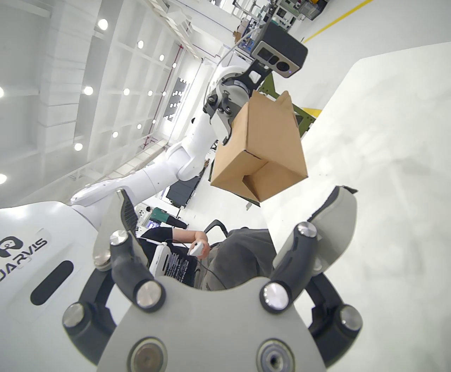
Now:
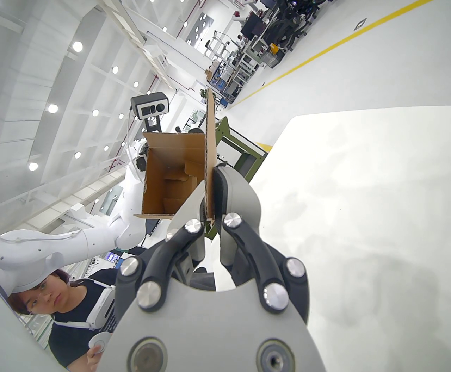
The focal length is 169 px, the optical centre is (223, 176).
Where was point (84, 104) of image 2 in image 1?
[115, 84]
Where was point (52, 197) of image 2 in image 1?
[98, 174]
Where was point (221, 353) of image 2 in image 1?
on the gripper
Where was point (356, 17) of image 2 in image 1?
out of view
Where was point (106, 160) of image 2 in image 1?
[140, 138]
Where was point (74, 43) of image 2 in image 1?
[99, 21]
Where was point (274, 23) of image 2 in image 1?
out of view
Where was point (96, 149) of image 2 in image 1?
[131, 128]
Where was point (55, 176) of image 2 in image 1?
[98, 155]
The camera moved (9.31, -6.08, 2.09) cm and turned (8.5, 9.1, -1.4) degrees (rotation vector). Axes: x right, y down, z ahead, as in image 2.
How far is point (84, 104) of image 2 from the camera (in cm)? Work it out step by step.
In image 1: (115, 84)
Lens distortion: too large to triangulate
Depth ≈ 380.5 cm
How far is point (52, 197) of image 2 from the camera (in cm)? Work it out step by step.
In image 1: (98, 174)
Lens distortion: too large to triangulate
Depth ≈ 401.3 cm
